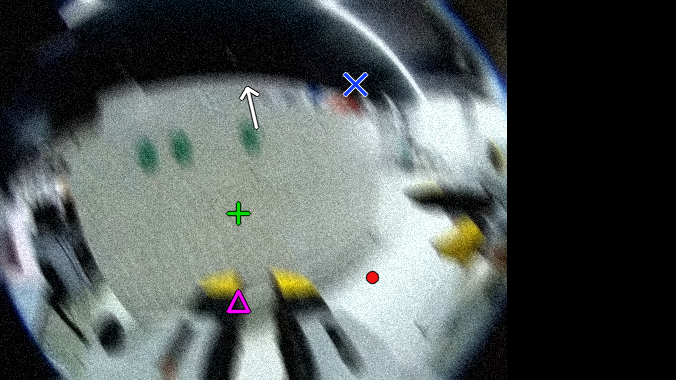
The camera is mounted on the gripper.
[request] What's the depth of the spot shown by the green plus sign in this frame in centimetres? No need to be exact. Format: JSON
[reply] {"result_cm": 26}
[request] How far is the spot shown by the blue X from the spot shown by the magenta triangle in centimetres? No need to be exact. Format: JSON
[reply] {"result_cm": 471}
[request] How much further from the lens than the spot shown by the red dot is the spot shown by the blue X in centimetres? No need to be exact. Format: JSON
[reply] {"result_cm": 262}
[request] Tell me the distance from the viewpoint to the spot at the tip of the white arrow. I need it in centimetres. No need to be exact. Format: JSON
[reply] {"result_cm": 262}
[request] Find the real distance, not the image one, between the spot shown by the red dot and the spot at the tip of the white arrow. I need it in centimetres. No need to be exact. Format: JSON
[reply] {"result_cm": 322}
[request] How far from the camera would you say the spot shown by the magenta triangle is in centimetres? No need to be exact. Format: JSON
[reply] {"result_cm": 7}
